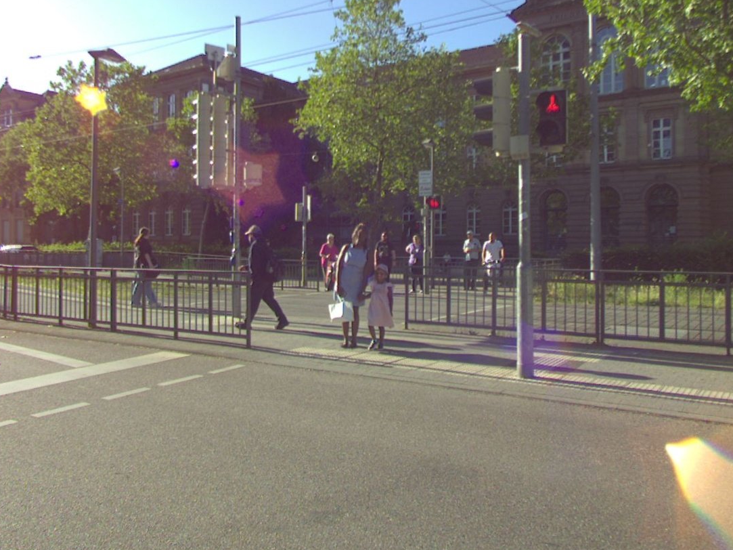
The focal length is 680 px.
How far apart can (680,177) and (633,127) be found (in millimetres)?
4417

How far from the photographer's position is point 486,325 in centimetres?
1219

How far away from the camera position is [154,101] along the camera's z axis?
5805 cm

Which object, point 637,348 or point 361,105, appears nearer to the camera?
point 637,348

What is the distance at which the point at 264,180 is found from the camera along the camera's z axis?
12.1 meters

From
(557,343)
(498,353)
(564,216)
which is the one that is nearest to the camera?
(498,353)

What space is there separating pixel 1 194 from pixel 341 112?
192 feet

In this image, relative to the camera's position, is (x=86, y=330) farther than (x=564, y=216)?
No

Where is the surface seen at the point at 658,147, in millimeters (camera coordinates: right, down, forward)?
(23425, -10066, 56436)

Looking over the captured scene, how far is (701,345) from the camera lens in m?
9.70

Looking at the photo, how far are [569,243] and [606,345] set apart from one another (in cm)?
5222

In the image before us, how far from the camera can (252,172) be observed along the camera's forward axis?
11877mm

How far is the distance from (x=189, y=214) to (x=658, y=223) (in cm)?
3729

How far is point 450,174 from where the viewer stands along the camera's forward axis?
30898 mm

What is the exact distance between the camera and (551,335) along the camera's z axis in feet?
35.3

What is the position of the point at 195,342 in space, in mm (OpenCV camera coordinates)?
(-2473, 941, 9591)

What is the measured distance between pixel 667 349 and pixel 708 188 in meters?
41.1

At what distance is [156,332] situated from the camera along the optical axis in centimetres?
1077

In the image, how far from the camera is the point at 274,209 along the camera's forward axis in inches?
1999

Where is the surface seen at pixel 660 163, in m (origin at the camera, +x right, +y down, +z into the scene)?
(19.34, -7.25, 46.45)

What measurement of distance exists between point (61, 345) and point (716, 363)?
8.63m

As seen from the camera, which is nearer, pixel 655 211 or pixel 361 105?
pixel 361 105

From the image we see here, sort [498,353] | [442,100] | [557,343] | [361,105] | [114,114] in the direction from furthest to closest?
1. [114,114]
2. [442,100]
3. [361,105]
4. [557,343]
5. [498,353]
